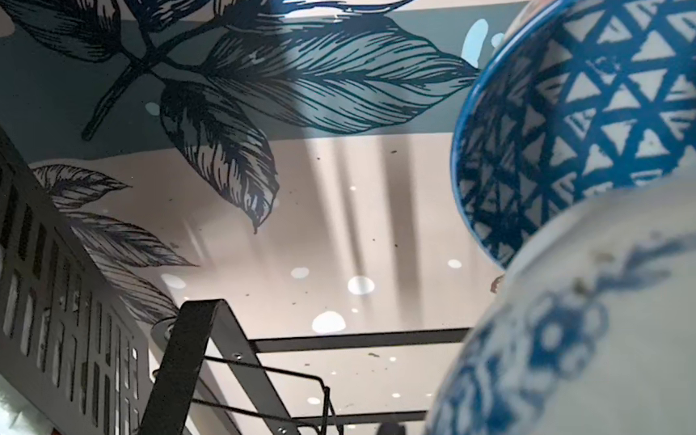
### If I'm looking through this camera, how far away is pixel (430, 8)?
286 mm

### I'd like the distance from the camera to pixel (227, 333).
284 mm

### does the camera sit more than 700 mm from pixel (109, 423)
Yes or no?
No

### Do you think pixel (213, 317) or pixel (101, 162) is closer to the camera?
Pixel (213, 317)

### How much distance separates the camera from pixel (239, 274)?
477 mm

